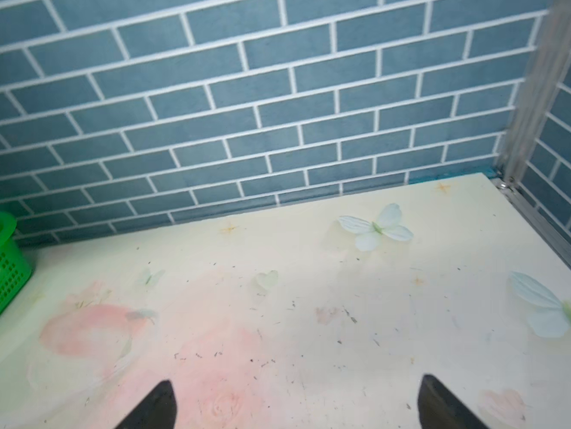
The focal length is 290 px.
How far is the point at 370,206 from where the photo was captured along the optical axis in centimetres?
50.1

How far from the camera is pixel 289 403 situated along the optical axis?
0.308 m

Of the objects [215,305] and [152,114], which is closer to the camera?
[215,305]

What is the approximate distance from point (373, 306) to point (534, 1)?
428 millimetres

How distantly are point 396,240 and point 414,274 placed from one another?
6.0 centimetres

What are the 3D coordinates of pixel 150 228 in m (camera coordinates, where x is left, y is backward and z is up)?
(0.275, -0.593, -0.028)

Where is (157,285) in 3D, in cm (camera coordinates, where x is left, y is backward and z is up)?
(20.3, -45.7, -10.5)

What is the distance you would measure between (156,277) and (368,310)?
33.1cm

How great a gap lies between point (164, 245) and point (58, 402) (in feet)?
0.794

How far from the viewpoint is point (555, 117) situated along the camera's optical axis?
440 millimetres

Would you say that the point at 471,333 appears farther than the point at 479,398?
Yes

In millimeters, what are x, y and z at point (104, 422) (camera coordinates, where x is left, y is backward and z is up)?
(206, -325, -220)

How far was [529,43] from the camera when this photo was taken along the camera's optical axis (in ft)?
1.360

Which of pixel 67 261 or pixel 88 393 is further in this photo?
pixel 67 261

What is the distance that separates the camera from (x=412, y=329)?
1.123 ft

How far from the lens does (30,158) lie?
49.4 centimetres

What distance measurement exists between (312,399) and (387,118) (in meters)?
0.396

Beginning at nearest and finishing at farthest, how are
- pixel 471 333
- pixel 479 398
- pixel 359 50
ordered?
pixel 479 398
pixel 471 333
pixel 359 50

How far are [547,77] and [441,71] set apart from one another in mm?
151

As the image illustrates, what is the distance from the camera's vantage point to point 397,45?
408 mm

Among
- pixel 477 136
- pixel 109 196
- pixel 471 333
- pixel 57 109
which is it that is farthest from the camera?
pixel 109 196

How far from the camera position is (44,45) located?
1.297ft

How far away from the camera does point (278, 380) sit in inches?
12.89
